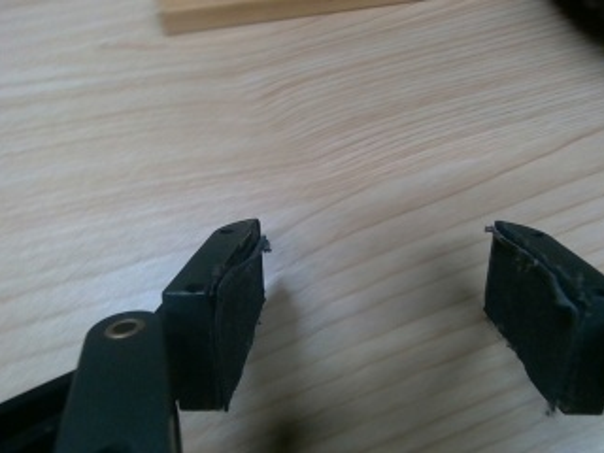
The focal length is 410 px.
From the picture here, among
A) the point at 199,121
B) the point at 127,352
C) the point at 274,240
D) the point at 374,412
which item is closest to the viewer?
the point at 127,352

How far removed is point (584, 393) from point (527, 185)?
76 mm

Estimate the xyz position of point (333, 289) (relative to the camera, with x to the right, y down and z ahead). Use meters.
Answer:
(0.009, 0.017, 0.113)

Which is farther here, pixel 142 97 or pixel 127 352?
pixel 142 97

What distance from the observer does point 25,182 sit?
13.7 cm

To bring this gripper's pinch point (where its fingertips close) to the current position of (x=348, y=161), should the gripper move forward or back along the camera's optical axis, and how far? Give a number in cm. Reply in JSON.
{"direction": "forward", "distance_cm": 2.2}

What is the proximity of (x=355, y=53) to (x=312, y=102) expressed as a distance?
3.0 cm

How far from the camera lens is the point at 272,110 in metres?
0.145

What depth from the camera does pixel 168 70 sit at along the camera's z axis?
15.7 centimetres

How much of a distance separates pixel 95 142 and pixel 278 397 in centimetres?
10.4

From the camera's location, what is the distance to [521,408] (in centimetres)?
9.4

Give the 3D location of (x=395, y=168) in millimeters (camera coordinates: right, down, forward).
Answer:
(30, -19, 130)

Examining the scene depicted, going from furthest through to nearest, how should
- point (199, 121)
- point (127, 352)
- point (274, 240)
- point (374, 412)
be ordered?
point (199, 121) > point (274, 240) > point (374, 412) > point (127, 352)

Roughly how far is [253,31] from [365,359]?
133mm

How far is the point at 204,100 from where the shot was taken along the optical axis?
149 mm

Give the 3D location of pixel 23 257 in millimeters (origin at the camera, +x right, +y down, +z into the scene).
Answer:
(-80, 9, 124)

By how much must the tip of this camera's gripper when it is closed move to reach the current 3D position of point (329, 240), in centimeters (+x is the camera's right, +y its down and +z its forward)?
(-1.1, -0.2, 0.8)

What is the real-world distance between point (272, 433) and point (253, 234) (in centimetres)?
4.7

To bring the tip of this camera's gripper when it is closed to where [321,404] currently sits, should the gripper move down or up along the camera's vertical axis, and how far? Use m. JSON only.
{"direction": "down", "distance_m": 0.037}

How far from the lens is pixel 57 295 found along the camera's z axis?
11.8 centimetres

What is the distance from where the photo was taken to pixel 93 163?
0.139 m

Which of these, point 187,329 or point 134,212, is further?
point 134,212

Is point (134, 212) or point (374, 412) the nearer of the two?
point (374, 412)

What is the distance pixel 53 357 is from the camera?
11.0 centimetres

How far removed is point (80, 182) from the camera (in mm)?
135

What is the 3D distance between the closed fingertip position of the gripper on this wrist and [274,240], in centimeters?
2.9

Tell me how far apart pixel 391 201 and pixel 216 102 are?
7.2 centimetres
